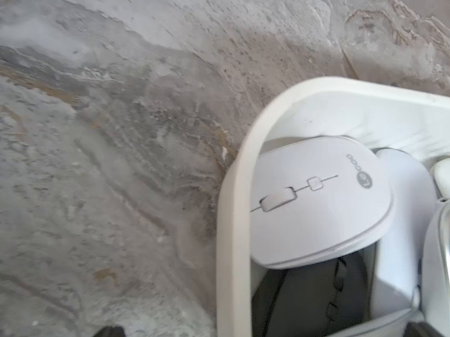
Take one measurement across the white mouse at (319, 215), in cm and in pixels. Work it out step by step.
True span ≈ 5.2 cm
Opposite edges: (301, 141), (330, 258)
Apparent span = √((330 − 301)² + (258 − 141)²) = 121 px
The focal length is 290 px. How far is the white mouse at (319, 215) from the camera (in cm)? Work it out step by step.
Distance from the camera = focal length × true span ÷ apparent span = 290 × 5.2 ÷ 121 = 12.5 cm
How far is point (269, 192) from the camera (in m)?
0.131
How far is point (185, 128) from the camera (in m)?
0.156
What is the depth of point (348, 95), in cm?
13.5
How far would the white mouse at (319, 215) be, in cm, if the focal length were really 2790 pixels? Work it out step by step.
Distance from the camera = focal length × true span ÷ apparent span = 2790 × 5.2 ÷ 121 = 119.9 cm
